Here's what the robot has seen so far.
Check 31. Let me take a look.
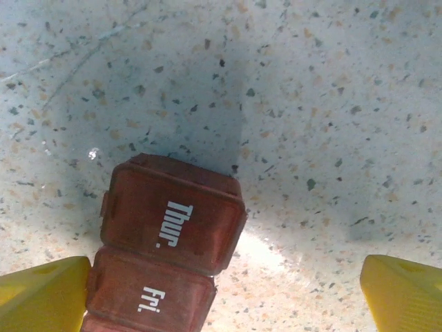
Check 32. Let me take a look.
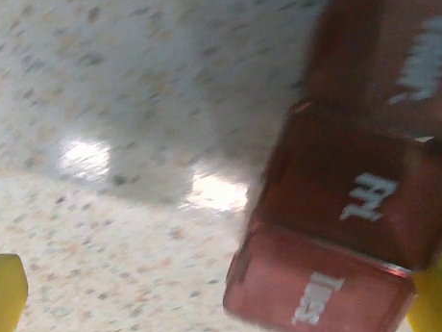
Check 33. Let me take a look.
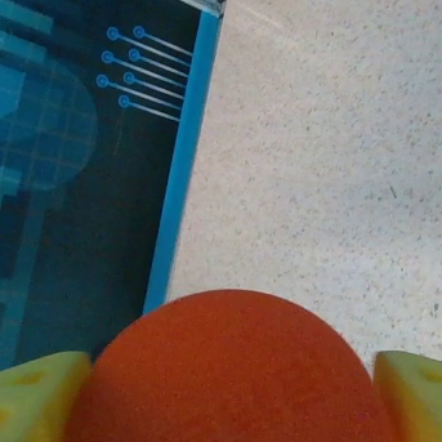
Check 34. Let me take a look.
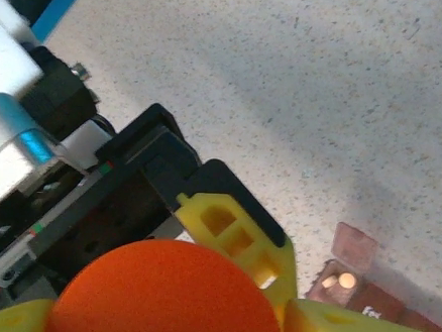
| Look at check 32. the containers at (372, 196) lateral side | right |
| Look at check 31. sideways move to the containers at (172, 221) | left: 1.6 centimetres |
